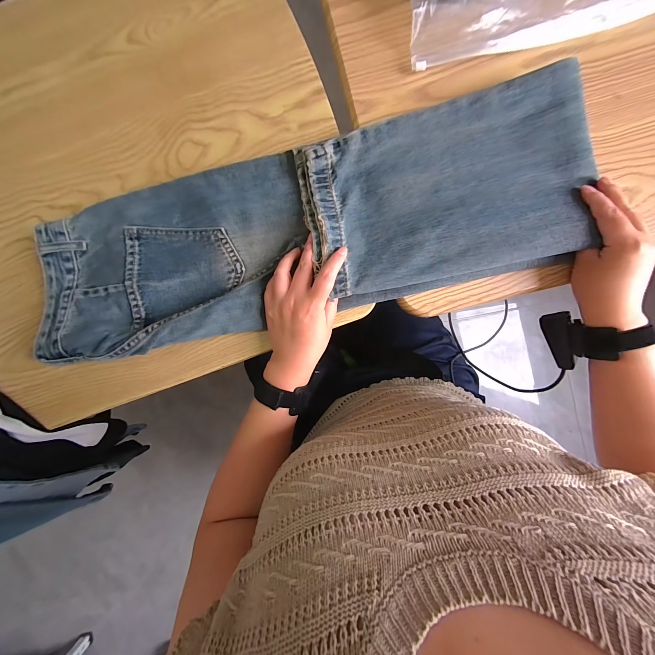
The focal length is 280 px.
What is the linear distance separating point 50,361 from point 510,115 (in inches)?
24.46

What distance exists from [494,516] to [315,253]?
275 mm

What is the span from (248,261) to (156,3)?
384 mm

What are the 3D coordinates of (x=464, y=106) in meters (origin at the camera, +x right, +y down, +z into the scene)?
(0.157, -0.253, 0.316)

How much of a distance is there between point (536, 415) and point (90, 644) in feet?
6.381

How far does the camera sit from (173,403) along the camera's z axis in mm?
1106

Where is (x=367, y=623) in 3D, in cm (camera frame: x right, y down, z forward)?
(2.1, 15.3, 14.2)

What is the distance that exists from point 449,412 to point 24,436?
53.6 cm

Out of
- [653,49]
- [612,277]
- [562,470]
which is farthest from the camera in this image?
[653,49]

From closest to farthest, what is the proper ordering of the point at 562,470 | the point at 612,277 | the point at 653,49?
the point at 562,470
the point at 612,277
the point at 653,49

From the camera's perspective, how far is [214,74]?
370mm

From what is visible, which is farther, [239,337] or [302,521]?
[239,337]

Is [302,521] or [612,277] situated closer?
[302,521]

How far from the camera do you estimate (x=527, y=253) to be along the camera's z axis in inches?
11.61

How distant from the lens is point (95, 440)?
17.21 inches

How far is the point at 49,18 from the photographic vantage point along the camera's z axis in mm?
382

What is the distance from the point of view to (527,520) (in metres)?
0.164

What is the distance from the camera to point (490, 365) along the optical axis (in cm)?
104.7

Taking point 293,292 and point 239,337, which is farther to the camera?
point 239,337

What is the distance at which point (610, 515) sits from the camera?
16.2 centimetres

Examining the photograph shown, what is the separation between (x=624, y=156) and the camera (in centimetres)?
33.0

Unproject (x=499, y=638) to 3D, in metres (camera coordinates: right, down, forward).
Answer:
(0.081, 0.145, 0.129)

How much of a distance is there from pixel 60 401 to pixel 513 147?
666mm
